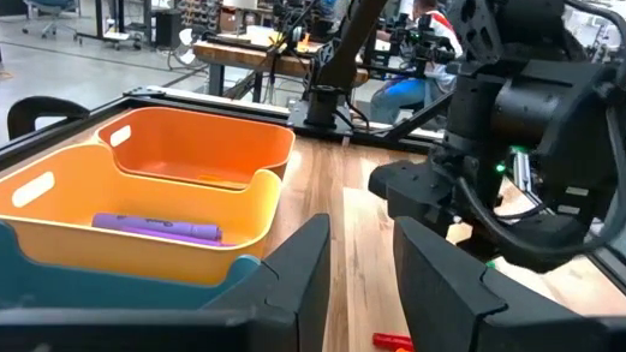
The orange bin located at (73,186) sits 37.3 cm from the gripper's fingertips.
In the left-right direction, the purple marker located at (194,232) is displaced from the claw by 14.4 cm to the left.
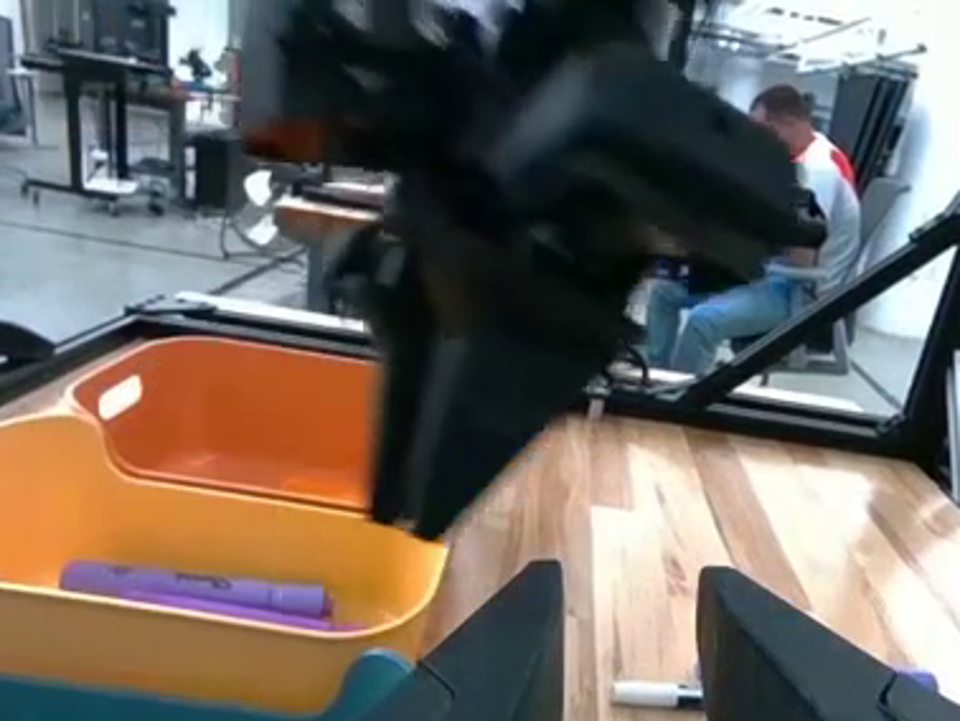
The purple marker located at (179,585) sits 31.3 cm from the gripper's fingertips.
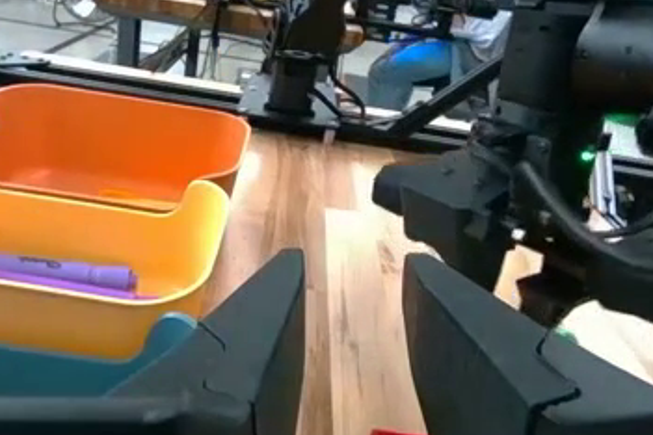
The purple marker located at (106,281) sits 29.8 cm from the gripper's fingertips.
